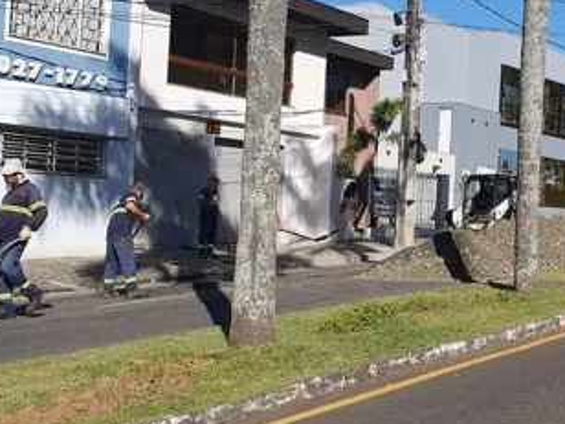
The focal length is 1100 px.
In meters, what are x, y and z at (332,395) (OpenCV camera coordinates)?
(0.40, 1.44, 8.74)

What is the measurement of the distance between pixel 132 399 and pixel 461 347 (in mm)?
3805

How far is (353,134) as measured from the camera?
3237 centimetres

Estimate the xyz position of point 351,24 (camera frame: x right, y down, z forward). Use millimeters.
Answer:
(1785, -4887, 28470)

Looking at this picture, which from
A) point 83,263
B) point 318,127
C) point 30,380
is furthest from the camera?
point 318,127

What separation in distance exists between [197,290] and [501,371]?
805 centimetres

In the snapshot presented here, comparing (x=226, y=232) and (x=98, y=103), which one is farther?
(x=226, y=232)

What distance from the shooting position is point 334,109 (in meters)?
32.4

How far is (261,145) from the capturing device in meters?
10.2

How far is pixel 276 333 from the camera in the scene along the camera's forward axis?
11035 mm

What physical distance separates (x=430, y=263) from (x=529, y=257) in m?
4.07

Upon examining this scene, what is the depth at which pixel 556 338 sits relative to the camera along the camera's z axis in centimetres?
1158

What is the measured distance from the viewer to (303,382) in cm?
869

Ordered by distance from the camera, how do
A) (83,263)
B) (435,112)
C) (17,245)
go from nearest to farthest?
(17,245) < (83,263) < (435,112)

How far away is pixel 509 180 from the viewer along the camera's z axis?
30.2 meters

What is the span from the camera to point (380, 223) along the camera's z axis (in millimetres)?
31411

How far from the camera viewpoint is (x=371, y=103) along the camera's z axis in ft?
113

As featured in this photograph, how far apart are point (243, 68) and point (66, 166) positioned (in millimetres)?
6851

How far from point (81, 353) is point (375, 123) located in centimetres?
2426

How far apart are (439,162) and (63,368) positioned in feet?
74.3

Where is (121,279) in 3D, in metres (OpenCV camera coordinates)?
(-2.48, 1.05, 17.70)

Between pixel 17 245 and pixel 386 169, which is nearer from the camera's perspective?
pixel 17 245

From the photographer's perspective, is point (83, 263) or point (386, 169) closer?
point (83, 263)
